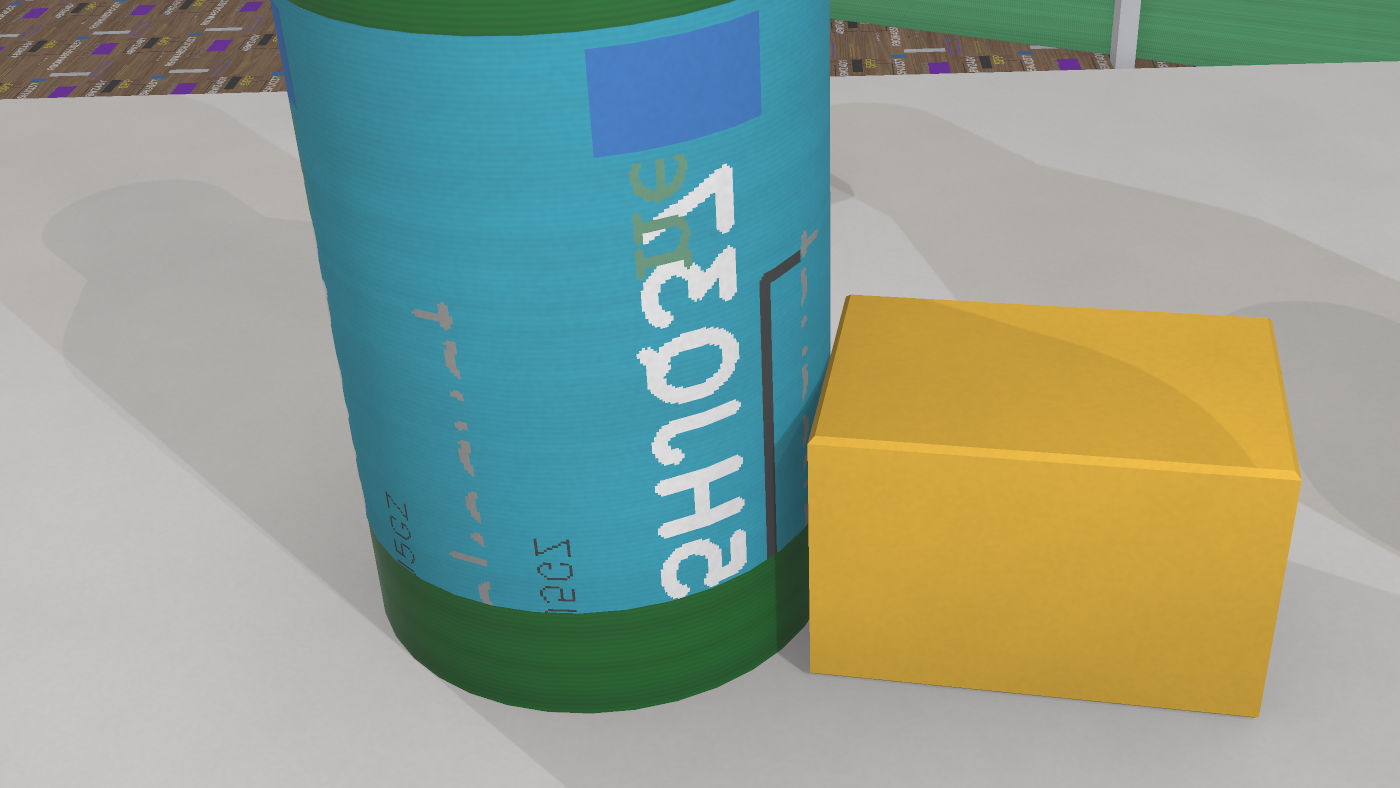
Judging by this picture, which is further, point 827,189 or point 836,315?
point 836,315

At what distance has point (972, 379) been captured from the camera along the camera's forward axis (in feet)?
0.609

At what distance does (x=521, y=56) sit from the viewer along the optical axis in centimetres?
14.9

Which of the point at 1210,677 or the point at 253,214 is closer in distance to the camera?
the point at 1210,677

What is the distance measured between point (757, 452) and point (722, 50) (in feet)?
0.154

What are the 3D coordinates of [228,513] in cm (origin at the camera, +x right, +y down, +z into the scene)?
(-6.5, 1.7, 22.8)

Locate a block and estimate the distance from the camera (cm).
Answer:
(1051, 502), 17.5 cm

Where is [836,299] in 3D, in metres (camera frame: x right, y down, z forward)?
(0.023, -0.016, 0.273)

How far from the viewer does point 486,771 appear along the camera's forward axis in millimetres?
184

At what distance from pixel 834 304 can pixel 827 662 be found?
91 mm

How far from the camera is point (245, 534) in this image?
22.4 cm

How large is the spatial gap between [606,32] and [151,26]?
3098mm

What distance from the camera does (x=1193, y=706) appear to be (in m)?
0.186

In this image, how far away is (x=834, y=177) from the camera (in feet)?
1.028

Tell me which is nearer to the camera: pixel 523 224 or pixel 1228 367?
pixel 523 224

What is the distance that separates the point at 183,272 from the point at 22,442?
2.15 inches

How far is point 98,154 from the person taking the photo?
0.339 meters

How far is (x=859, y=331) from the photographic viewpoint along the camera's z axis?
19.6 centimetres
